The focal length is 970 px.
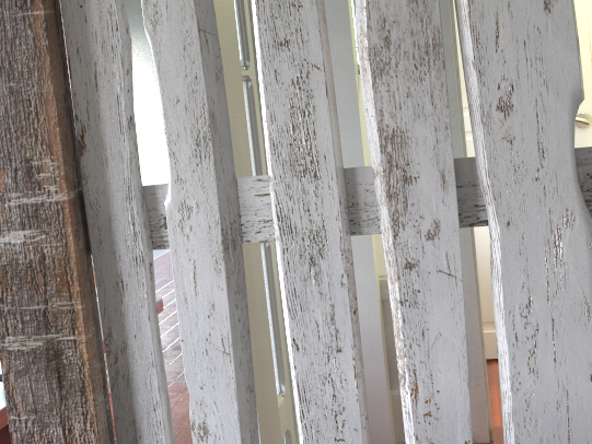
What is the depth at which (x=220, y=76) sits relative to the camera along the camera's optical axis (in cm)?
170

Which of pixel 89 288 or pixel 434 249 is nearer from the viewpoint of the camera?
pixel 434 249

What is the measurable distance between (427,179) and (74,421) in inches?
30.7

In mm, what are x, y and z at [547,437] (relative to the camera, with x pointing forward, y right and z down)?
(1667, 426, 365)

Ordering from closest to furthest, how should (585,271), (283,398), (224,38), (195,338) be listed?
(585,271) → (195,338) → (224,38) → (283,398)

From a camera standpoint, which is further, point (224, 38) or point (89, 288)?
point (224, 38)

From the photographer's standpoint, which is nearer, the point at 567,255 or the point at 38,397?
the point at 567,255

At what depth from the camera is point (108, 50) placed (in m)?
1.71

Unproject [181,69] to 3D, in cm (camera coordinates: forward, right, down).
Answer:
(170, -20, -27)

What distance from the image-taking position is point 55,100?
1705 mm

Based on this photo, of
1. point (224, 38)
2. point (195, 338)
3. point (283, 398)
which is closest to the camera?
point (195, 338)

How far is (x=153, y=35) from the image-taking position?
1696 mm

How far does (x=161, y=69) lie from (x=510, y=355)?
781 mm

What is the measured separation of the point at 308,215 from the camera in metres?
1.69

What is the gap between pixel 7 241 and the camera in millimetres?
1766

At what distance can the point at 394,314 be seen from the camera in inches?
66.9

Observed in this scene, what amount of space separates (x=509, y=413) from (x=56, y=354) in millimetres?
814

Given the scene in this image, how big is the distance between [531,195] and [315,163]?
365mm

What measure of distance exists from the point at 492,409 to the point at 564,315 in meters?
2.97

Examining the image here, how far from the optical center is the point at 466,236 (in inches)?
156

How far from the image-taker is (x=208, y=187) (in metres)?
1.72

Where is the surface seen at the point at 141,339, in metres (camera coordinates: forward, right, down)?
(1.78, -0.28, 0.21)

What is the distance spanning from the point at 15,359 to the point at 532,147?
100 centimetres
